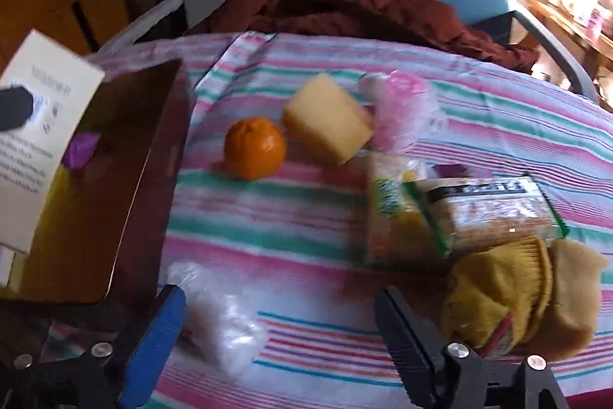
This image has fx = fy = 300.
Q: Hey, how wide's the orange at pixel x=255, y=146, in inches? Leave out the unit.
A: 1.8
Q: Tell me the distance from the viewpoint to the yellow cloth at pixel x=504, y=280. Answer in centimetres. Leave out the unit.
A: 11.9
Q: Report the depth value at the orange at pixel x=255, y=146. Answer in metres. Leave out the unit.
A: 0.213
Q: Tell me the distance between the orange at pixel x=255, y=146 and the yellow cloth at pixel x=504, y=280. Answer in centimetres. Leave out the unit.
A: 18.2
